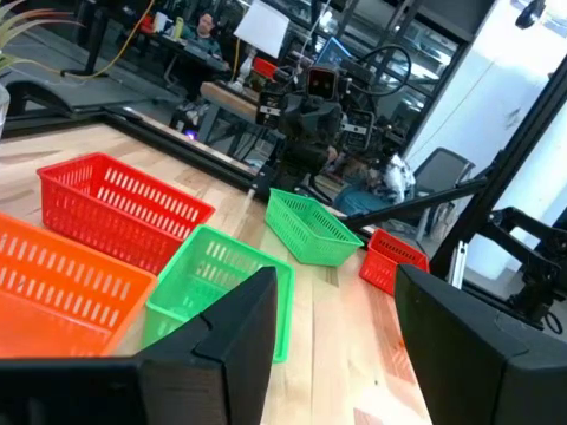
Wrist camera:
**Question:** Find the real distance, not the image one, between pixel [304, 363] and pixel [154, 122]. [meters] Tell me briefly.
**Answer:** A straight line from pixel [304, 363] to pixel [154, 122] would be 0.672 m long.

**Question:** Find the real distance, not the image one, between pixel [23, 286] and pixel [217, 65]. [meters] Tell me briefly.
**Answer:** A straight line from pixel [23, 286] to pixel [217, 65] would be 3.918 m long.

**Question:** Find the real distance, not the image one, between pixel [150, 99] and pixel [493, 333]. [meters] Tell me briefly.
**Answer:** A straight line from pixel [150, 99] to pixel [493, 333] would be 4.948 m long.

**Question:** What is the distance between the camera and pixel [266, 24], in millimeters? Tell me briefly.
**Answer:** The range from the camera to pixel [266, 24] is 2009 mm.

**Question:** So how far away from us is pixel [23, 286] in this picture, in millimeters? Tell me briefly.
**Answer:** The z-distance from the camera to pixel [23, 286] is 288 mm.

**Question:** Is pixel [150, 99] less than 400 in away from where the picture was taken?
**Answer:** Yes.

